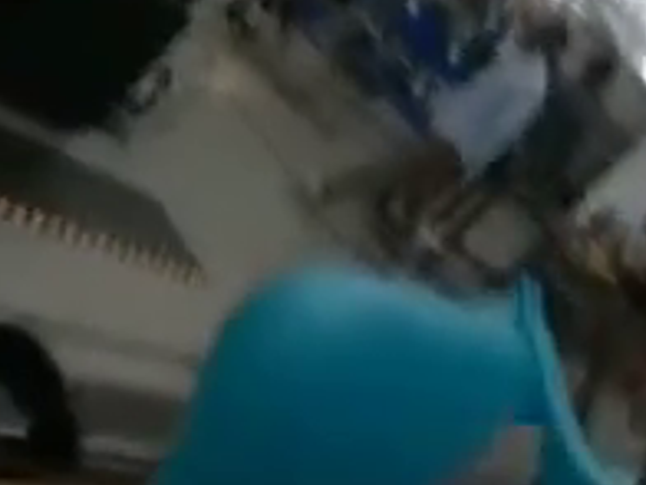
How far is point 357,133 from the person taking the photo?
5.145 meters

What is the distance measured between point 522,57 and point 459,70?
298 mm

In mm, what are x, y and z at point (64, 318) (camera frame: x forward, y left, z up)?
(2835, 612, -190)

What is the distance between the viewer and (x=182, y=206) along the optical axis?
13.562 feet

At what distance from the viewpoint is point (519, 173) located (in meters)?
4.989

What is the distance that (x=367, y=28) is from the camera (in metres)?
5.047

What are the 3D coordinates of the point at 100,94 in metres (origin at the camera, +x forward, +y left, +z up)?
(3.734, 0.688, 0.476)

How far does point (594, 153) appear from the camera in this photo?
4.893 m

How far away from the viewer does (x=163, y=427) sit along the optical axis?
9.118 feet

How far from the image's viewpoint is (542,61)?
4904mm

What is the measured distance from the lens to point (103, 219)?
351.8cm

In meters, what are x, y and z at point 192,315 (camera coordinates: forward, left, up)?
(3.443, 0.376, -0.225)

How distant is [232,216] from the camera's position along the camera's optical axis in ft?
14.678
